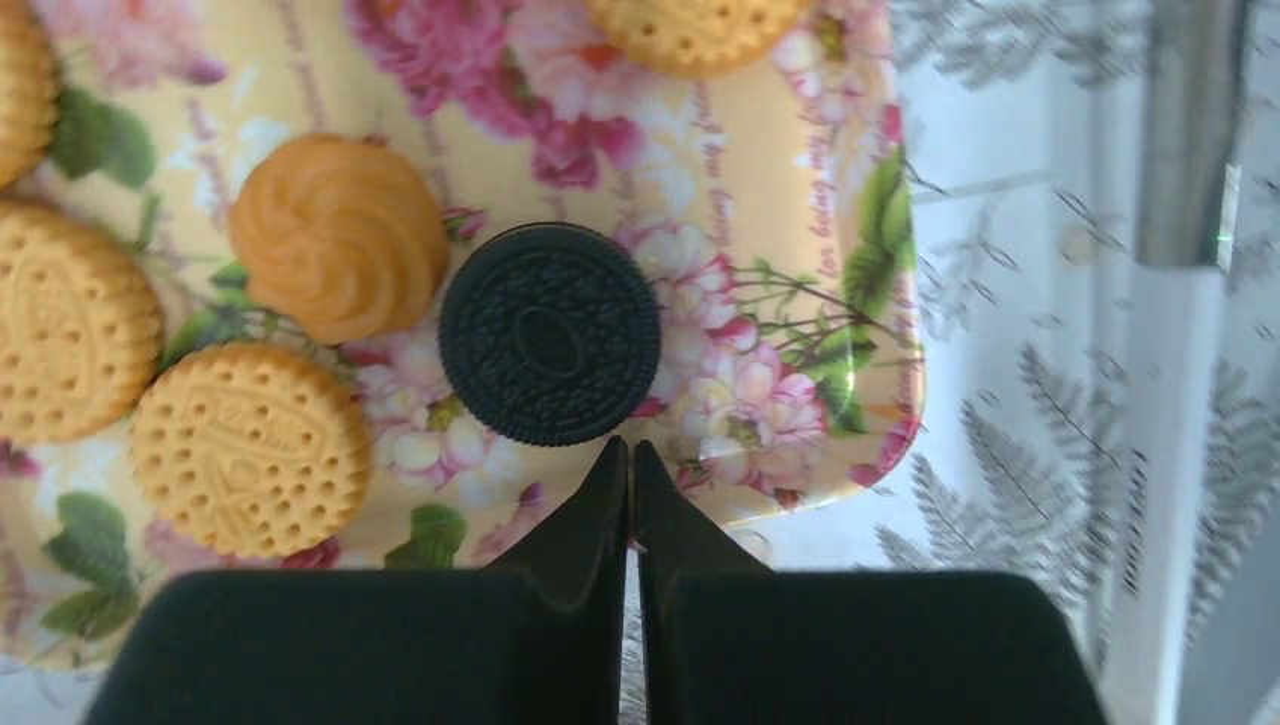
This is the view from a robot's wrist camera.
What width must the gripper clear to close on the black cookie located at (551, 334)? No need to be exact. My estimate is 4cm.
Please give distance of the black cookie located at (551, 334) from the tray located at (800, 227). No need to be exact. ~6cm
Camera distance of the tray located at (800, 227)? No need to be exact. It's 14cm away.
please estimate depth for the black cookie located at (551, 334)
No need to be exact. 13cm from the camera.
